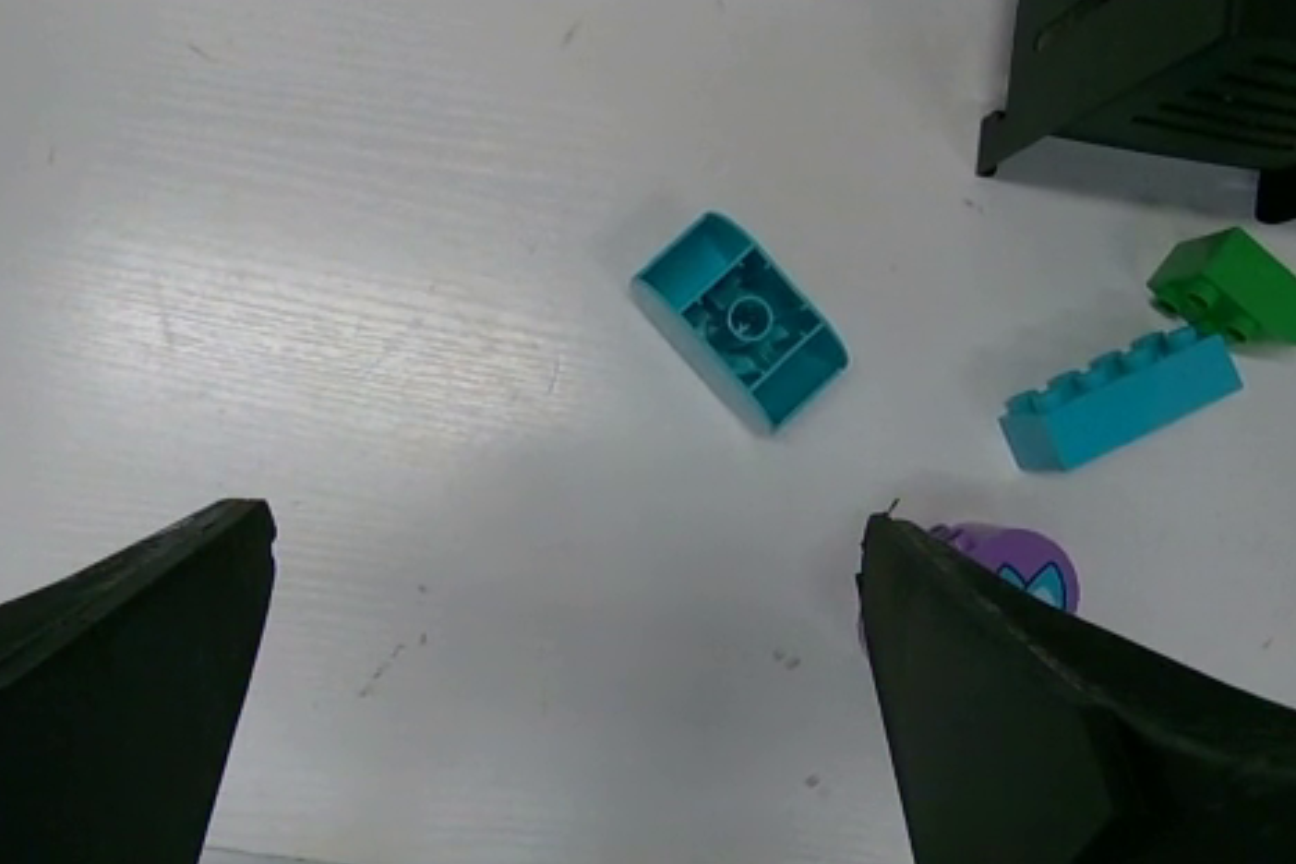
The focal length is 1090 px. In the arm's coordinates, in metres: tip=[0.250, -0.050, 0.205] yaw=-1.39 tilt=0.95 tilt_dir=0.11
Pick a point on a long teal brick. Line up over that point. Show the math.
Long teal brick: pixel (1122, 400)
Going straight down, the gripper lands at: (523, 503)
Offset right in the picture: about 0.181 m
Offset up in the picture: about 0.034 m
Picture right, in the arm's axes = (cos(yaw), sin(yaw)) = (cos(-1.39), sin(-1.39)) = (0.180, -0.984)
Picture up, in the arm's axes = (-sin(yaw), cos(yaw)) = (0.984, 0.180)
Move = offset right * picture right + offset up * picture up = 0.181 * (0.180, -0.984) + 0.034 * (0.984, 0.180) = (0.066, -0.172) m
Goal = tip + move = (0.250, -0.050) + (0.066, -0.172) = (0.316, -0.222) m
Length of the move = sqrt(0.066^2 + (-0.172)^2) = 0.184 m
Lined up already (within 0.02 m)? 0.184 >= 0.02, so no
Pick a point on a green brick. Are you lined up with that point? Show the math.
Green brick: pixel (1242, 286)
Going straight down, the gripper lands at: (523, 503)
Offset right in the picture: about 0.219 m
Offset up in the picture: about 0.070 m
Picture right, in the arm's axes = (cos(yaw), sin(yaw)) = (cos(-1.39), sin(-1.39)) = (0.180, -0.984)
Picture up, in the arm's axes = (-sin(yaw), cos(yaw)) = (0.984, 0.180)
Move = offset right * picture right + offset up * picture up = 0.219 * (0.180, -0.984) + 0.070 * (0.984, 0.180) = (0.108, -0.203) m
Goal = tip + move = (0.250, -0.050) + (0.108, -0.203) = (0.358, -0.253) m
Length of the move = sqrt(0.108^2 + (-0.203)^2) = 0.230 m
Lined up (within 0.02 m)? 0.230 >= 0.02, so no
